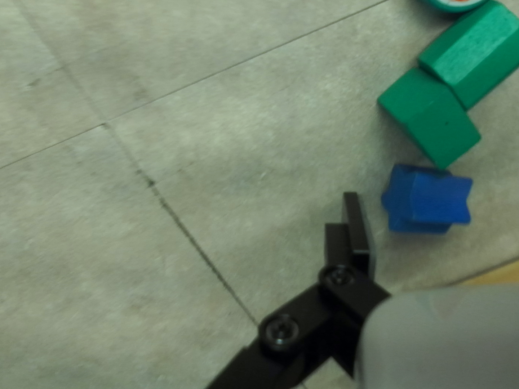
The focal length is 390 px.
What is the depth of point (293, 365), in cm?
9.5
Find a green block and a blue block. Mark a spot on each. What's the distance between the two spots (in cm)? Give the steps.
Green block: at (481, 49), depth ≈ 17.8 cm
Blue block: at (424, 197), depth ≈ 22.3 cm
Gap in the image plane ≈ 7.0 cm
Depth gap = 22.3 − 17.8 = 4.5 cm
Total distance = √(gap in the image plane² + depth gap²) = √(7.0² + 4.5²) = 8.3 cm
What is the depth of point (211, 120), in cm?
20.2
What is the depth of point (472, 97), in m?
0.187
